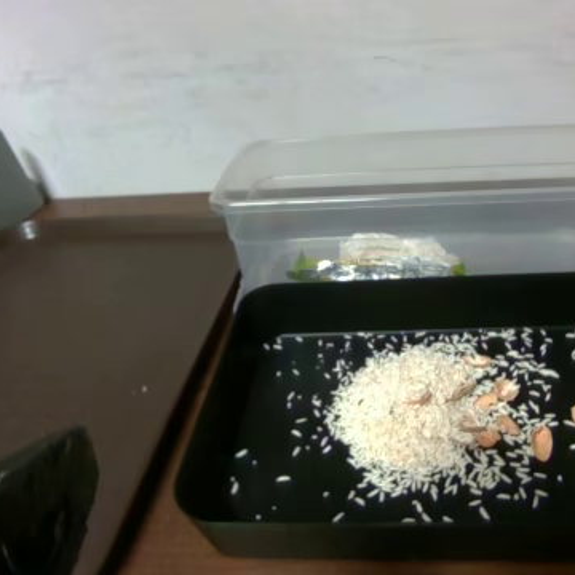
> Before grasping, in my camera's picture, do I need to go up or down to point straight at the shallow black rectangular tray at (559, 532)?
Down.
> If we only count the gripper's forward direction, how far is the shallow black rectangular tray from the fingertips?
8.4 centimetres.
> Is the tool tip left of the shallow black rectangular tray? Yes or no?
Yes.
